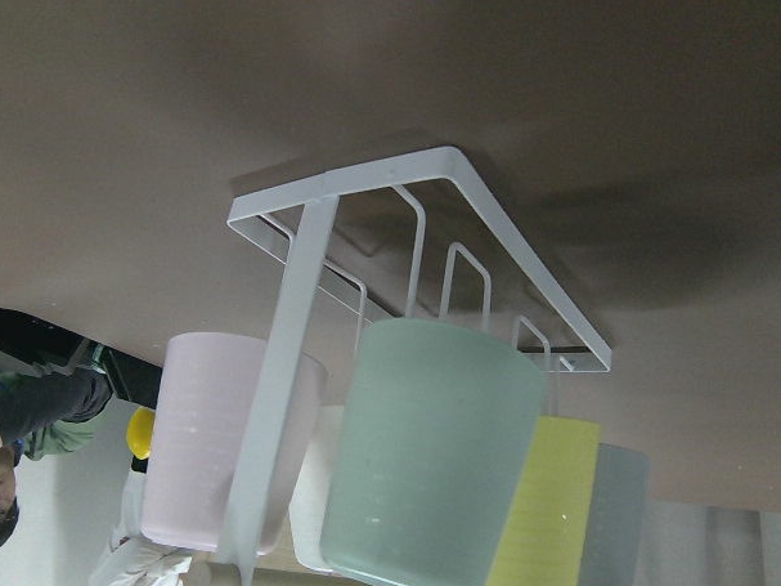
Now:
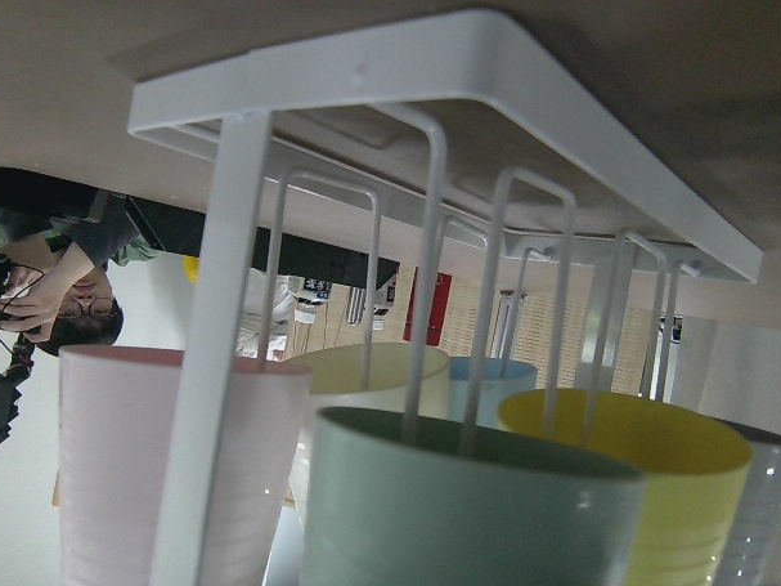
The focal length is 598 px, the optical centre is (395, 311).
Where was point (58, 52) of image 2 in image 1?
[201, 174]
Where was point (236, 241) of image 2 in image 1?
[314, 257]
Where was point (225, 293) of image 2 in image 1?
[306, 283]
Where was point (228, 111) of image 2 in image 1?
[309, 199]
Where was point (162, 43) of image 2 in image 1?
[275, 167]
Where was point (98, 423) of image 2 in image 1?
[204, 374]
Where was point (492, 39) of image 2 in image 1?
[453, 156]
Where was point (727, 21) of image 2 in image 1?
[543, 152]
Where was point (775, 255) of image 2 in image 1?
[618, 351]
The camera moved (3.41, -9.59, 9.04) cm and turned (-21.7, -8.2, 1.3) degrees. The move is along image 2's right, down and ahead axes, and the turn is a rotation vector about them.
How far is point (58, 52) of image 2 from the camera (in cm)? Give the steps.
Match in image 1: (201, 174)
Lens distortion: small
Corrected for the turn = (201, 174) rotated by (21.7, 8.2, -1.3) degrees = (261, -85)
Parallax in x = 261 − 58 = 203 px
Pixels from centre = 261 − 395 = -134 px
Depth = (focal length × move right − pixels from centre × move ahead) ÷ parallax = (598 × 3.41 − (-134) × 9.04) ÷ 203 = (2039.18 − (-1211.36)) ÷ 203 = 3250.54 ÷ 203 = 16.0 cm
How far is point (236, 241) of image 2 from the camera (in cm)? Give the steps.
Match in image 1: (314, 257)
Lens distortion: small
Corrected for the turn = (314, 257) rotated by (21.7, 8.2, -1.3) degrees = (393, 11)
Parallax in y = 11 − 241 = -230 px
Pixels from centre = 11 − 311 = -300 px
Depth = (focal length × move down − pixels from centre × move ahead) ÷ parallax = (598 × (-9.59) − (-300) × 9.04) ÷ (-230) = (-5734.82 − (-2712)) ÷ (-230) = -3022.82 ÷ (-230) = 13.1 cm
